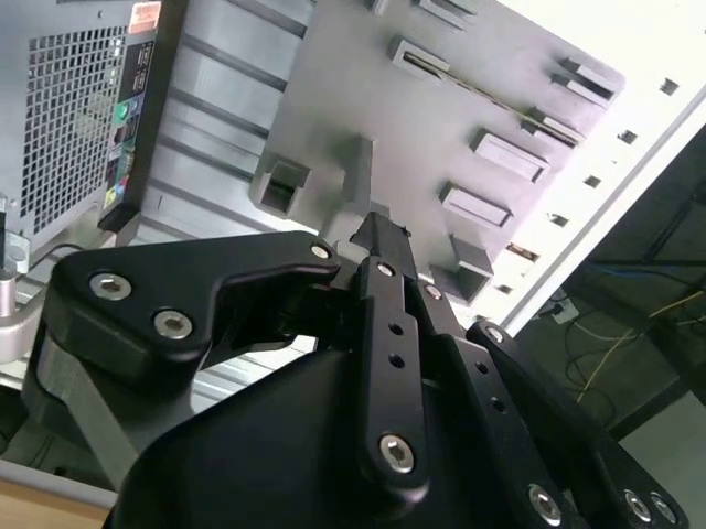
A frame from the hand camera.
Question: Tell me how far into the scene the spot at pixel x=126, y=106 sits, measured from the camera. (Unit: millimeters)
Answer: Looks like 290 mm.

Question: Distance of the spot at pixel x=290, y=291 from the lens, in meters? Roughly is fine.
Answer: 0.11 m.

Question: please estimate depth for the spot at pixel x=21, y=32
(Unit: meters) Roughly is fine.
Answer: Around 0.17 m.

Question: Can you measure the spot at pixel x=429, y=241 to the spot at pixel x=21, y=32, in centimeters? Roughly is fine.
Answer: Looks like 29 cm.

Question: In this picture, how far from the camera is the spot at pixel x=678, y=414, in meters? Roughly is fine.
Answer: Depth: 1.57 m.

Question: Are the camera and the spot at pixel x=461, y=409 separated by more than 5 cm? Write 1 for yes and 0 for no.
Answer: 1

